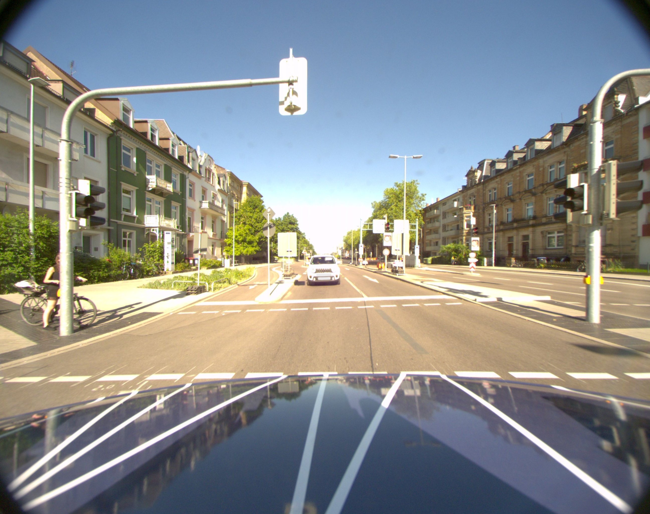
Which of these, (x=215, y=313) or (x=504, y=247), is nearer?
(x=215, y=313)

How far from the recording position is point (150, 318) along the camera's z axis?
666 cm

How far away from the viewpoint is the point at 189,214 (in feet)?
93.8

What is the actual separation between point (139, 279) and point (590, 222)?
66.9ft

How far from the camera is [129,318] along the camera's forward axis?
260 inches

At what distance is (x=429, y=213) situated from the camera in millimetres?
55494

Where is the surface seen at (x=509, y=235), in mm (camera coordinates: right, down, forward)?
(26886, -3543, 33429)

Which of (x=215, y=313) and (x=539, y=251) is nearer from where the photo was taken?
(x=215, y=313)

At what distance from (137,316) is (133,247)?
18.2m

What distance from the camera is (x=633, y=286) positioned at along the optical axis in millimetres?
13027

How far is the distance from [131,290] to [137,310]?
4900 millimetres

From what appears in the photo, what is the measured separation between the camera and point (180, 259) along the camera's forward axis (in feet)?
68.7

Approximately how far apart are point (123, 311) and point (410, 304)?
9.32 meters

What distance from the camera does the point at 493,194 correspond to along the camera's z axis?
36740 millimetres

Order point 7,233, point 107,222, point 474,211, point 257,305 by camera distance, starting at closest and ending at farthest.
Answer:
point 257,305, point 7,233, point 107,222, point 474,211

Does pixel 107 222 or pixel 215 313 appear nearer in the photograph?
pixel 215 313

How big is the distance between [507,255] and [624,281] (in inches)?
789

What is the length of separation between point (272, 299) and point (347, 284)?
5.41 m

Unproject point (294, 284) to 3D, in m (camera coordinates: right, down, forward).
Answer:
(-1.79, 1.40, 12.75)

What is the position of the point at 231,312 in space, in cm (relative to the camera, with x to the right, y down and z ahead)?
(-304, 169, 732)

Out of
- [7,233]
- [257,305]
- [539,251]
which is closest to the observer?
[257,305]

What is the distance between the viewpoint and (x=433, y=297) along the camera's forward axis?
29.0 feet

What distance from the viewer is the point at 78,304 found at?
5.30m
